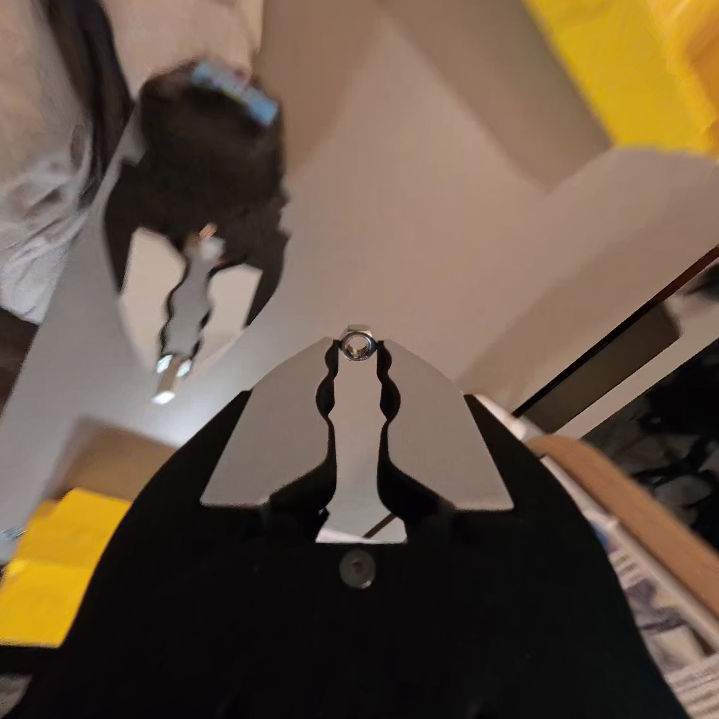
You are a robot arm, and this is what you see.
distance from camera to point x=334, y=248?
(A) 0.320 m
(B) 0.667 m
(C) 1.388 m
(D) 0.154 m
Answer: (A)
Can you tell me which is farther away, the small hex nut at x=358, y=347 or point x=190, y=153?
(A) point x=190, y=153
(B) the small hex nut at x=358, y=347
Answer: (B)
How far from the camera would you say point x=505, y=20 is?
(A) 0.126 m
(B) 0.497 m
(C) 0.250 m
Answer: (C)
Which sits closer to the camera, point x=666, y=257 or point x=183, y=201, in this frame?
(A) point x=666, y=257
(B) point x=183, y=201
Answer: (B)
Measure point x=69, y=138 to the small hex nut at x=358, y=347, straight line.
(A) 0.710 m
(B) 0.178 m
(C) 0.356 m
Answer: (C)
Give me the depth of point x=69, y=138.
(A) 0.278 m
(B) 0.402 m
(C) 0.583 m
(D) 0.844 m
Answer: (A)
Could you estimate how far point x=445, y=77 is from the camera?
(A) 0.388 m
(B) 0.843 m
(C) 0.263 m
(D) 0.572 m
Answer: (C)
